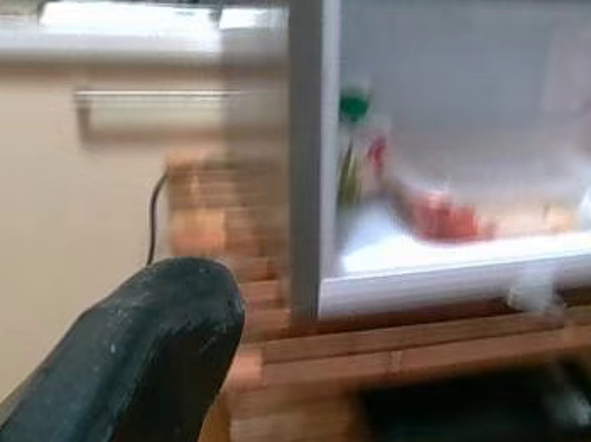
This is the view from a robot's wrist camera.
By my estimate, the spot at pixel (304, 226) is 51.4 cm from the camera.
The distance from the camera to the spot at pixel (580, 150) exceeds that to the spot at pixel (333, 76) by 27.9 cm.
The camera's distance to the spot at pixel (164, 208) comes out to 94.7 cm.
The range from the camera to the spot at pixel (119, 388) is 6.7 cm.
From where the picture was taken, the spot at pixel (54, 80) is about 88.0 cm away.
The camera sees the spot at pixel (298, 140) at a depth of 49.2 cm.
